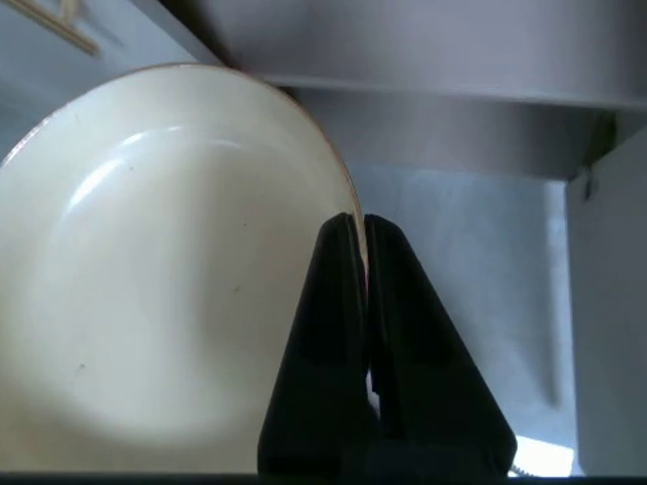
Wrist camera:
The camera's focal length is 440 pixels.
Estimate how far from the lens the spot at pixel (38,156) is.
156mm
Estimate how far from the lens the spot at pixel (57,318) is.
159mm
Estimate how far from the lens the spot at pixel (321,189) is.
140mm
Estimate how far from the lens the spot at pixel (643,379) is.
362mm
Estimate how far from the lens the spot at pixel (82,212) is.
167mm
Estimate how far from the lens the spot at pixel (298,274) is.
146mm
